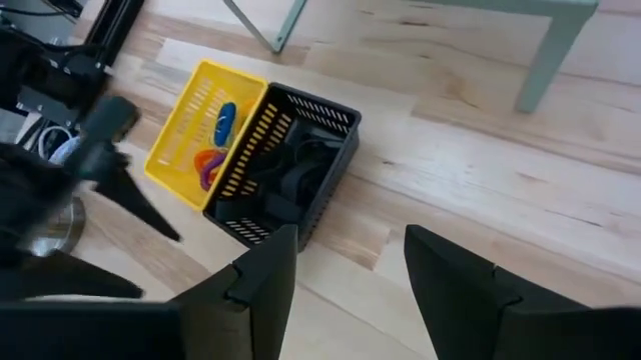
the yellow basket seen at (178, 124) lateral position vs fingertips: left by 18.3 cm
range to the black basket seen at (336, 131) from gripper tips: 25.2 cm
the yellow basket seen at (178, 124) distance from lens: 39.2 cm
